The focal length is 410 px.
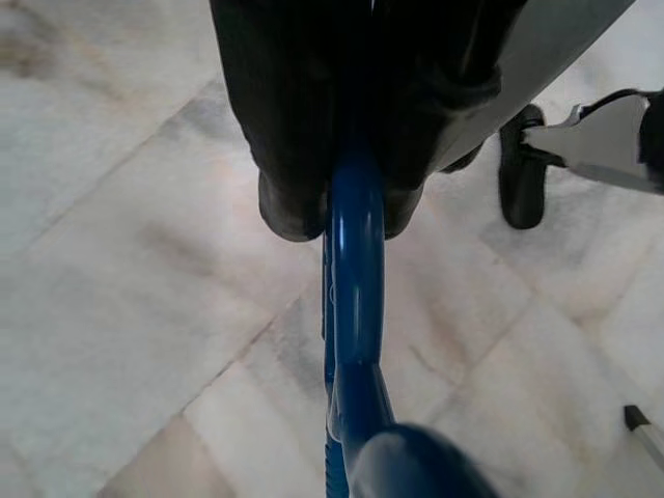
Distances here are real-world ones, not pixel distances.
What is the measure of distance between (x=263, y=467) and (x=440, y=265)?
0.395m

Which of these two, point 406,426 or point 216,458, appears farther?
point 216,458

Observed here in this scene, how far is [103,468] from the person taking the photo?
573mm

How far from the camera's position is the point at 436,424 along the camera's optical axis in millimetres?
624

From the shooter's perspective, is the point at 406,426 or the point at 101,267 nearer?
the point at 406,426

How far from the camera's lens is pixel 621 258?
26.16 inches

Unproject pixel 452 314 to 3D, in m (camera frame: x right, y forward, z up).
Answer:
(0.187, 0.630, -0.094)

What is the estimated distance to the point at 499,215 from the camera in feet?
2.101

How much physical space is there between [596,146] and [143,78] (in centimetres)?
58.3

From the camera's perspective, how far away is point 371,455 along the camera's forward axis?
2.43 inches

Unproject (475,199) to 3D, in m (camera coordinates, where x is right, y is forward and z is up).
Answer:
(0.224, 0.636, 0.083)

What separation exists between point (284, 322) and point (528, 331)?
381 mm

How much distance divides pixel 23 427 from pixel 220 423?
267mm

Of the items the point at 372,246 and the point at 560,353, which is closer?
the point at 372,246

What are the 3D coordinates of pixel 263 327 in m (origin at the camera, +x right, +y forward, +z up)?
(-0.096, 0.592, -0.105)

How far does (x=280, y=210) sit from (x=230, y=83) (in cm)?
2.6

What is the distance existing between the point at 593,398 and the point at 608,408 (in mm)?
30

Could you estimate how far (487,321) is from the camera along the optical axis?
636 mm

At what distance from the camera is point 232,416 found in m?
0.587

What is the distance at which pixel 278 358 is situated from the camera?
0.593 metres

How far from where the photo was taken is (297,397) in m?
0.596
